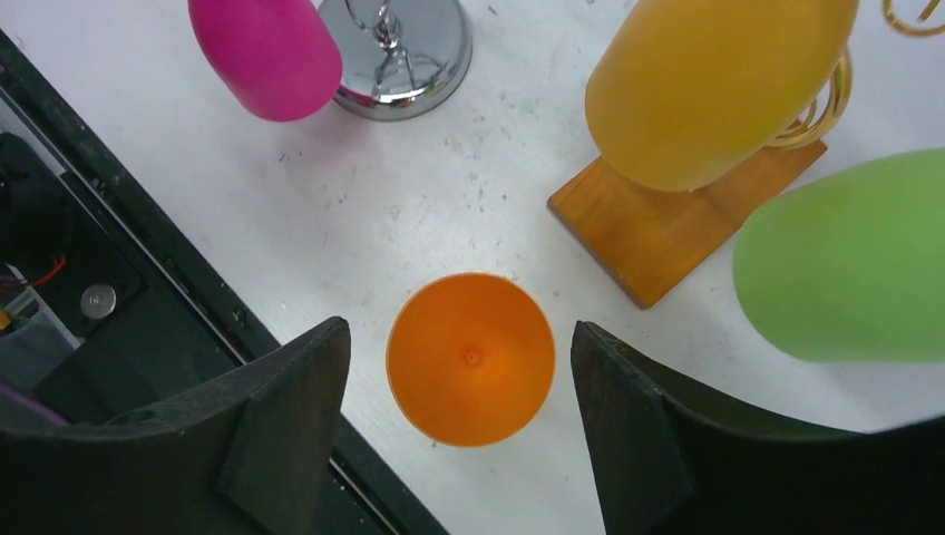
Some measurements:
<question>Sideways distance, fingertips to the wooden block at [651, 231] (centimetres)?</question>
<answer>15.1 cm to the right</answer>
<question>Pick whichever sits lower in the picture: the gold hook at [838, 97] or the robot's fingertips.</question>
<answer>the robot's fingertips</answer>
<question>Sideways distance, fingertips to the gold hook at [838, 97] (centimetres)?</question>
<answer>19.7 cm to the right</answer>
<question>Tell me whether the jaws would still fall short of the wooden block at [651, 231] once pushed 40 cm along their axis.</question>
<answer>no</answer>
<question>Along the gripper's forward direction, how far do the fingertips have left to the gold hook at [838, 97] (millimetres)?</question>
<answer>147 mm</answer>
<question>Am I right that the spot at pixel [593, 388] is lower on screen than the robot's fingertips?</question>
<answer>yes</answer>
